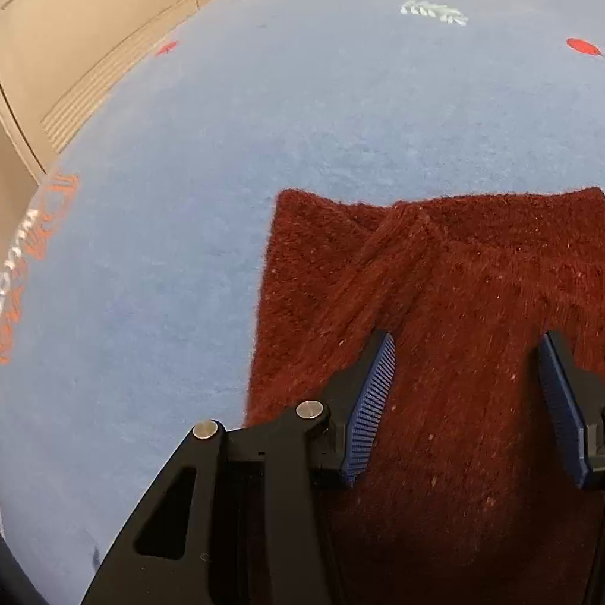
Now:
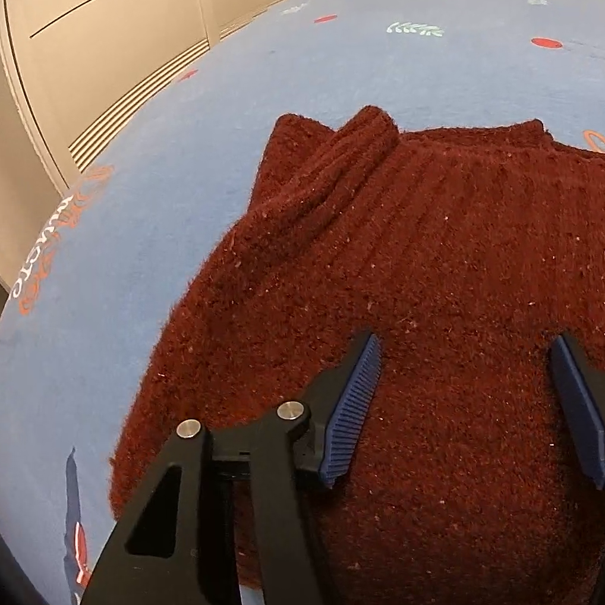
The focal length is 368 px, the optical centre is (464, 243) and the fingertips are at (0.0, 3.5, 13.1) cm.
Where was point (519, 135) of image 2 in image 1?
[579, 212]
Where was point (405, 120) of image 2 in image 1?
[431, 161]
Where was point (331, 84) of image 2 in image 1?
[332, 85]
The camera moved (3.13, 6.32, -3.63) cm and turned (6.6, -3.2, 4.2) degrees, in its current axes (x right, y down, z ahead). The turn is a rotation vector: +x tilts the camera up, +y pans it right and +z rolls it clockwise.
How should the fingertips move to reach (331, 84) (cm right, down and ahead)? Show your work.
In image 1: (332, 85)
Lens distortion: too large to triangulate
Depth by eye ≈ 28.9 cm
Right of the camera ≈ -11.7 cm
Down from the camera ≈ -14.1 cm
From the fingertips = (right, down, depth) - fingertips = (-11.7, -14.1, 28.9) - (0.0, 3.5, 13.1) = (-11.7, -17.6, 15.8) cm
Between the fingers? no
